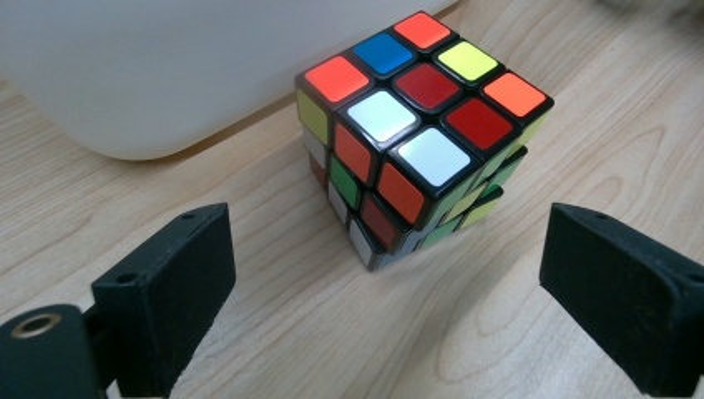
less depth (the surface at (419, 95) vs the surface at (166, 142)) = The surface at (419, 95).
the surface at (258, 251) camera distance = 136 millimeters.
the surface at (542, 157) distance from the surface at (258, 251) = 136 millimeters.
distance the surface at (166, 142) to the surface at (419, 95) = 94 millimeters.
